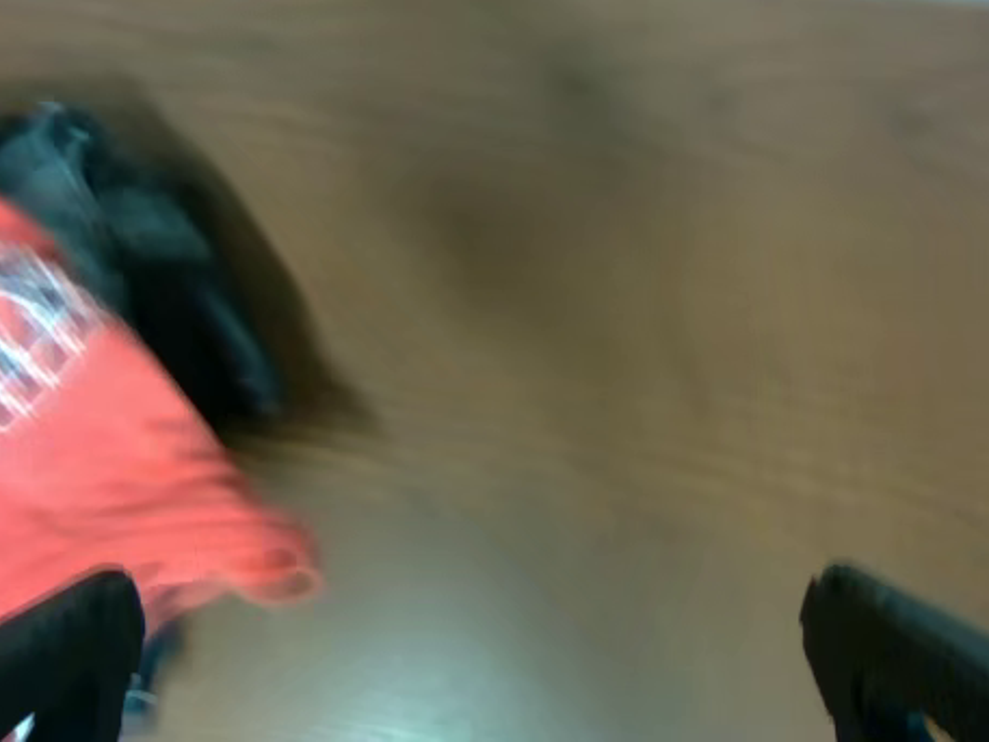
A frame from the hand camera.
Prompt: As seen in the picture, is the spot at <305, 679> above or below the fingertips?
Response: below

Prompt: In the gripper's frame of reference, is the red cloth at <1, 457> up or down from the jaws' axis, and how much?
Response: 6.4 centimeters down

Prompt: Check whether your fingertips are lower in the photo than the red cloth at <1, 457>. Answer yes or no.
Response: yes

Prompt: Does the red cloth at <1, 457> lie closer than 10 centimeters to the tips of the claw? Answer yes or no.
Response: no

